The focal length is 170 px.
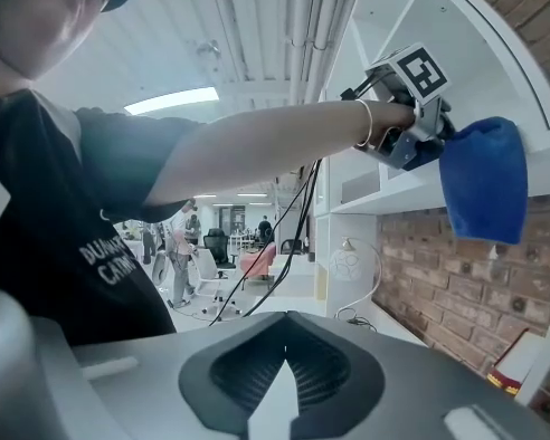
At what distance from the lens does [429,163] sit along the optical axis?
182 mm

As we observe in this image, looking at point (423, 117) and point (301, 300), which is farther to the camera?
point (301, 300)

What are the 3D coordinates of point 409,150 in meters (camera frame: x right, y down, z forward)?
(0.177, -0.097, 0.179)

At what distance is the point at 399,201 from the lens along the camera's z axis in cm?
34.4

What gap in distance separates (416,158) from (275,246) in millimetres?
2983

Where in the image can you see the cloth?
(486, 180)

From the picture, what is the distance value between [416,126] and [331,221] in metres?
0.58

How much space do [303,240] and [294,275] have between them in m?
1.44

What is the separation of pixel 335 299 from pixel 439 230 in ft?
1.67

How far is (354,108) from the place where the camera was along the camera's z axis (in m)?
0.17

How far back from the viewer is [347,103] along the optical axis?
0.573ft

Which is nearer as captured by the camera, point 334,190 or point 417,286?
point 417,286

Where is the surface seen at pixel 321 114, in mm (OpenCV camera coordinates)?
(51, -123, 176)

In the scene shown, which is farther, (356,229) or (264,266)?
(264,266)

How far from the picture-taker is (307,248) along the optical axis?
268.3 cm

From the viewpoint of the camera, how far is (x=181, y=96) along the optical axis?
152.0 centimetres

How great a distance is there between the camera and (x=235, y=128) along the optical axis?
0.17 meters

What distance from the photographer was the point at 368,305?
0.69 metres
